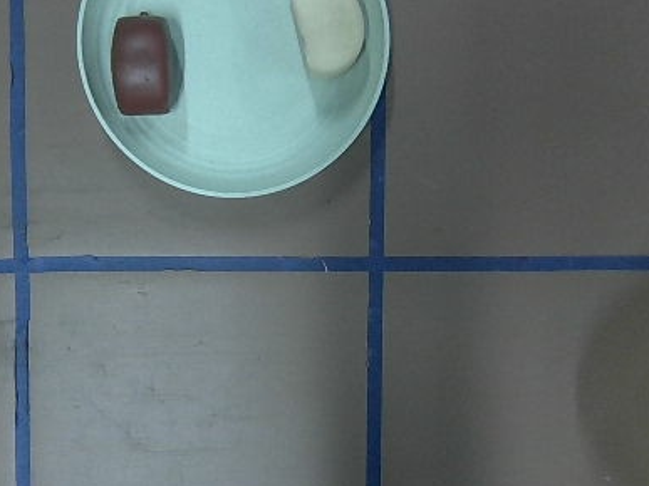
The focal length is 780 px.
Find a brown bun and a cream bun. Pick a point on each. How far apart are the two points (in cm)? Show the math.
Brown bun: pixel (143, 62), depth: about 48.0 cm
Cream bun: pixel (329, 24), depth: about 47.7 cm
Difference across the image: about 11.7 cm
Depth difference = 48.0 - 47.7 = 0.3 cm
Total distance = sqrt(difference across the image^2 + depth difference^2) = sqrt(11.7^2 + 0.3^2) = 11.7 cm
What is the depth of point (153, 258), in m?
0.525
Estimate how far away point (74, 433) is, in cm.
53.2
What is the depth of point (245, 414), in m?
0.529
